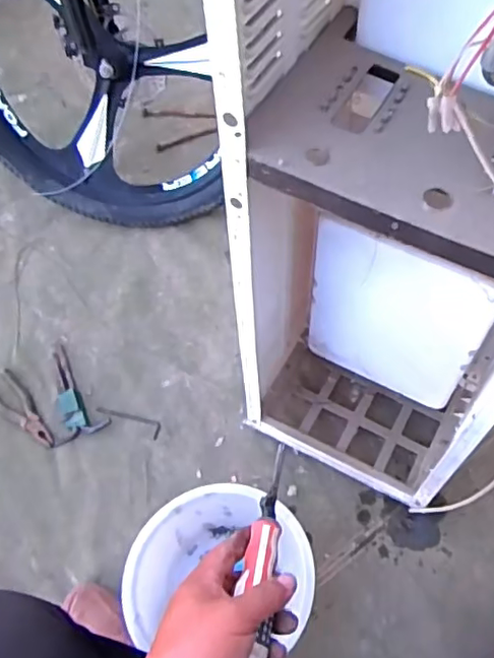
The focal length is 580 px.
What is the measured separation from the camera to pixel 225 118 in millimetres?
439

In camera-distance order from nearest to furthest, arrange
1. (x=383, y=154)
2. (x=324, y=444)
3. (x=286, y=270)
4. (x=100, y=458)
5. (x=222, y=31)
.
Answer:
(x=222, y=31), (x=383, y=154), (x=286, y=270), (x=324, y=444), (x=100, y=458)

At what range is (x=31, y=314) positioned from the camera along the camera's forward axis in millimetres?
1110

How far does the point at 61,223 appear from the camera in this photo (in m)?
1.151

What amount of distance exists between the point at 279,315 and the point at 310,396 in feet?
0.658

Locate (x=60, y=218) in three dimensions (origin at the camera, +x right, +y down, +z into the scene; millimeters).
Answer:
(-337, -200, 1158)

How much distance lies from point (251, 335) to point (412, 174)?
11.74 inches

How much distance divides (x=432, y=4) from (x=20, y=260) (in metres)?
0.890

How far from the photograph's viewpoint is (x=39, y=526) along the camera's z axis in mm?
931

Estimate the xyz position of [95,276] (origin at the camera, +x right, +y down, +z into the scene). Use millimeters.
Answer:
(-271, -92, 1130)

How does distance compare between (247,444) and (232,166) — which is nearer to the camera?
(232,166)

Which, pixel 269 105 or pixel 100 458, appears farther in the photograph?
pixel 100 458

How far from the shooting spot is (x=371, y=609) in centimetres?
79.5

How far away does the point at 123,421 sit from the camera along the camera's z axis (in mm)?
983

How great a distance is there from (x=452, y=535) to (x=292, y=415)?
1.009 ft

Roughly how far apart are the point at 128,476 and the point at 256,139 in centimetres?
64.7

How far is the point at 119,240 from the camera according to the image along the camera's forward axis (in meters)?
1.149

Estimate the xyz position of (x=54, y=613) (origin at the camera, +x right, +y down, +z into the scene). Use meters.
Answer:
(-0.170, 0.258, 0.534)

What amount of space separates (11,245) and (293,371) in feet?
1.962

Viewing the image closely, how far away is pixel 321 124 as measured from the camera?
472mm

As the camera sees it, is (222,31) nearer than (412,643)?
Yes

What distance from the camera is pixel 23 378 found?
3.442 ft

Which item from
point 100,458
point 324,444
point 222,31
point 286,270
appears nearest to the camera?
point 222,31
